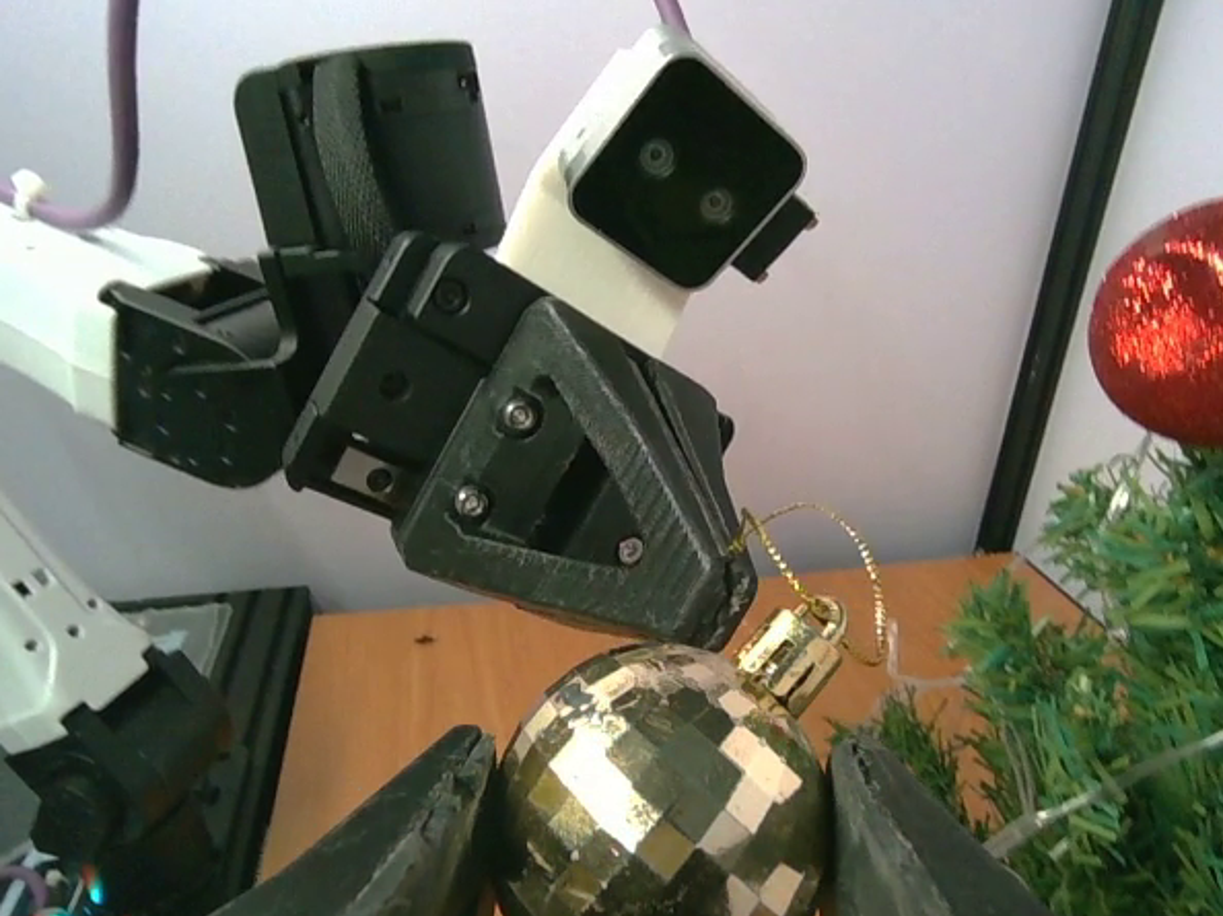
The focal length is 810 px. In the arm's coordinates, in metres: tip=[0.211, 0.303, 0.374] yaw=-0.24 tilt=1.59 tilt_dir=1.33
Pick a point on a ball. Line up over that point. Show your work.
Ball: pixel (661, 855)
Going straight down, the gripper lands at: (670, 764)
Error right in the image ≈ -0.001 m
Error up in the image ≈ -0.021 m
Image right, in the arm's axes = (cos(yaw), sin(yaw)) = (cos(-0.24), sin(-0.24)) = (0.971, -0.238)
Image up, in the arm's axes = (-sin(yaw), cos(yaw)) = (0.238, 0.971)
Move = error right × image right + error up × image up = -0.001 × (0.971, -0.238) + (-0.021) × (0.238, 0.971) = (-0.006, -0.020) m
New position = tip + move = (0.211, 0.303) + (-0.006, -0.020) = (0.205, 0.283) m
Distance to move = √((-0.006)² + (-0.020)²) = 0.021 m
Lined up already (within 0.02 m)? 0.021 ≥ 0.02, so no
